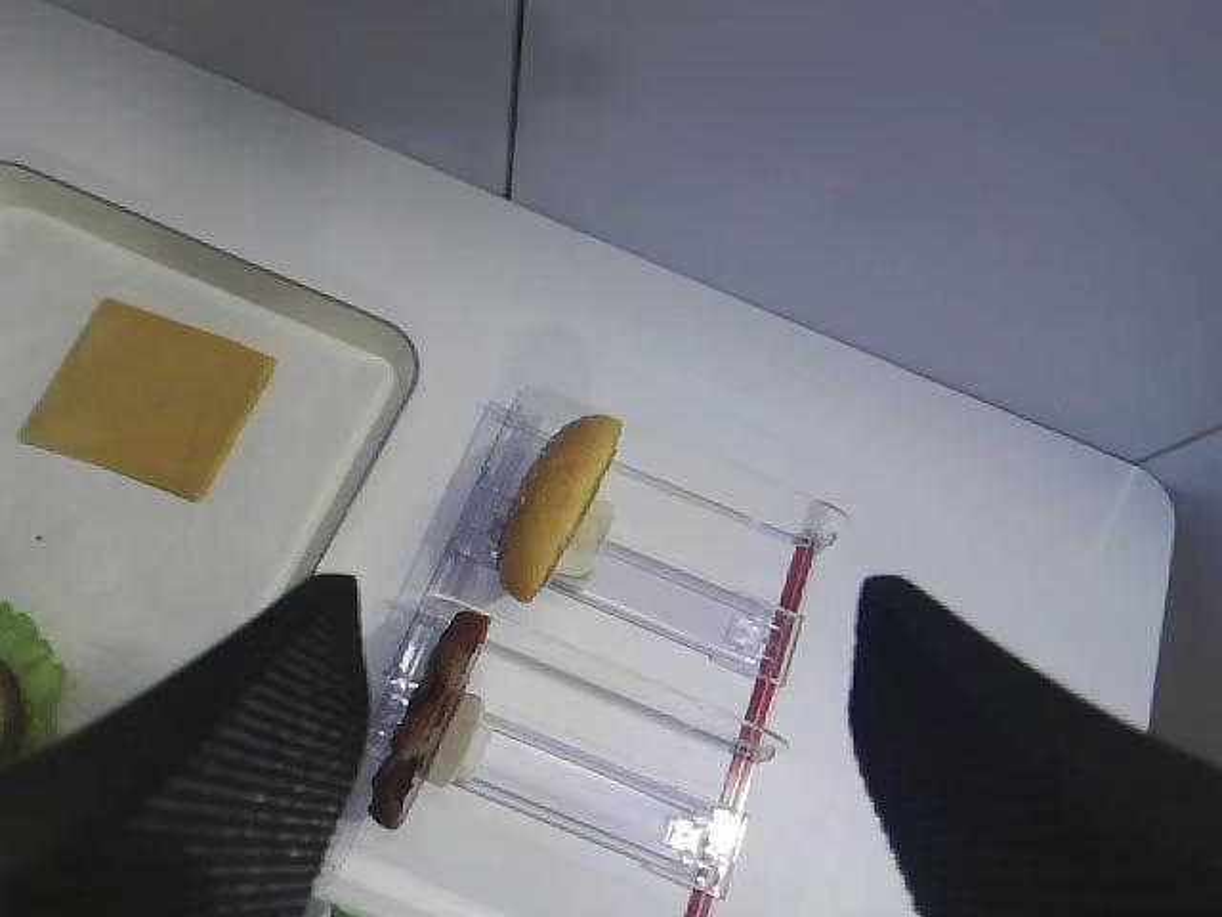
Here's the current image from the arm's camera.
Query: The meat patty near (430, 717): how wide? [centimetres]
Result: 1.8 centimetres.
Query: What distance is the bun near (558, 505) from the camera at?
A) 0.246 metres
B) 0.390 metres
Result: B) 0.390 metres
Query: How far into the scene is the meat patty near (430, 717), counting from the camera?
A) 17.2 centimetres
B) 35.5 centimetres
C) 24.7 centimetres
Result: B) 35.5 centimetres
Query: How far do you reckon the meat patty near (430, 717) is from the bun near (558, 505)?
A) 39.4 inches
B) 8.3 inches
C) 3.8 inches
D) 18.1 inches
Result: C) 3.8 inches
